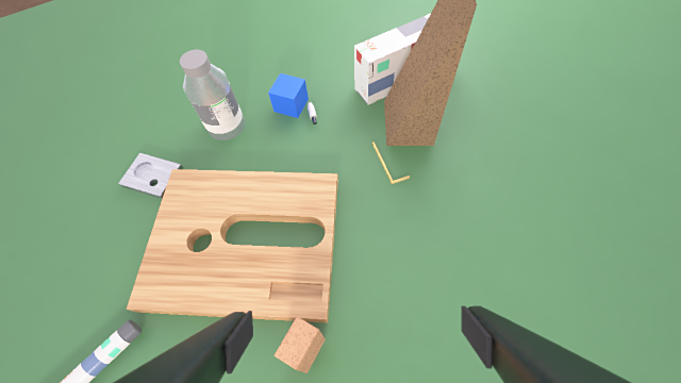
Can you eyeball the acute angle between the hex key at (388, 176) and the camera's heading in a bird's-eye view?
15°
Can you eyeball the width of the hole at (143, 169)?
0.9 inches
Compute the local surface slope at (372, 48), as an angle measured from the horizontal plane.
0°
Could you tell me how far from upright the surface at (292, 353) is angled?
90°
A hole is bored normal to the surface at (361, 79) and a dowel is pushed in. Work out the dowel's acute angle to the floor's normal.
90°
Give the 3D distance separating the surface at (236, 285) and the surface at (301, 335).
4.2 inches
